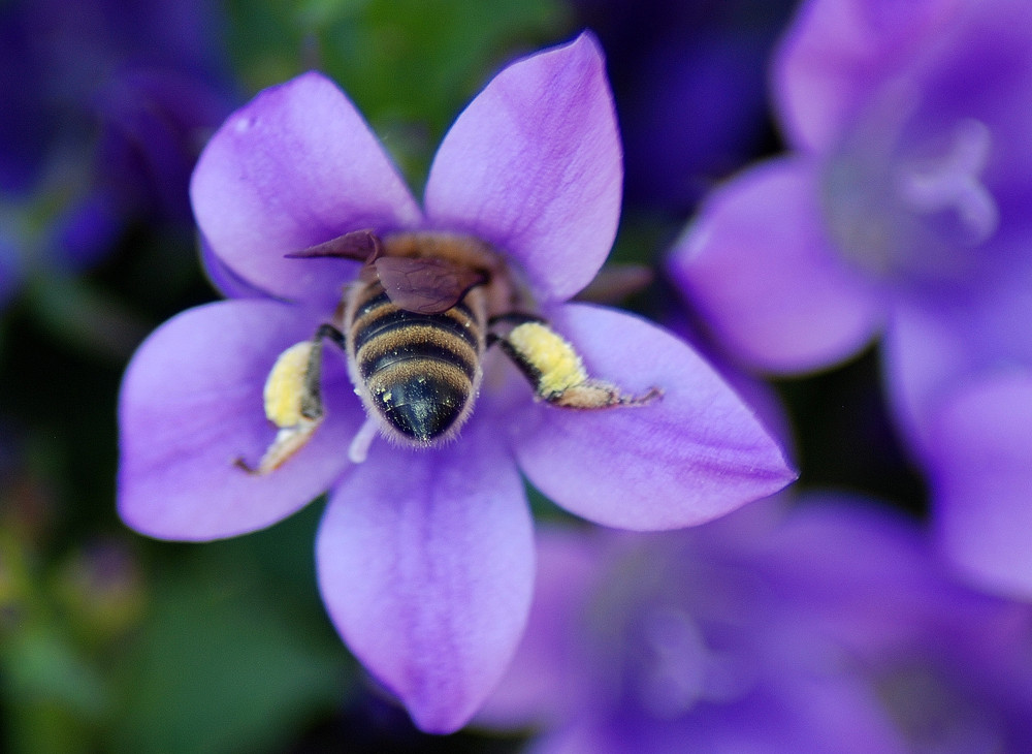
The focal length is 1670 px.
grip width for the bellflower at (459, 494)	0.7 inches
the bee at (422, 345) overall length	0.5 inches
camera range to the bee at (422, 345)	1.9 inches
